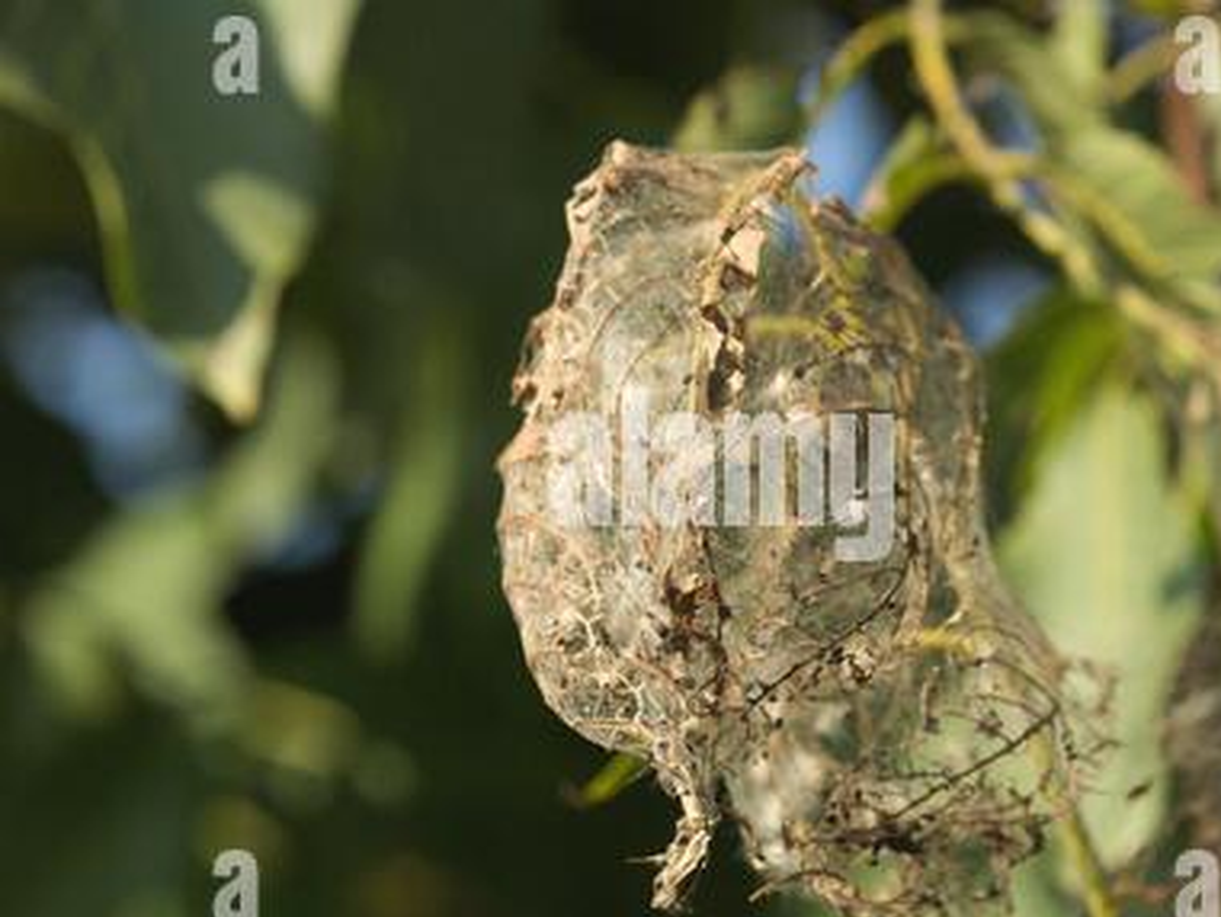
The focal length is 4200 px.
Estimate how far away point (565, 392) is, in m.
0.620
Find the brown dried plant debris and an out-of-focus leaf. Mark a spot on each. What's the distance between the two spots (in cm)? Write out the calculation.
Brown dried plant debris: pixel (777, 607), depth ~ 60.6 cm
Out-of-focus leaf: pixel (1116, 591), depth ~ 81.9 cm
Difference across the image ~ 6.9 cm
Depth difference = 81.9 - 60.6 = 21.3 cm
Total distance = sqrt(difference across the image**2 + depth difference**2) = sqrt(6.9**2 + 21.3**2) = 22.4 cm
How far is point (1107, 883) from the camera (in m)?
0.704
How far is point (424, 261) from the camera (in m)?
0.982
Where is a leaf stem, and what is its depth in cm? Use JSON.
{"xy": [1065, 822], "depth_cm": 67.6}
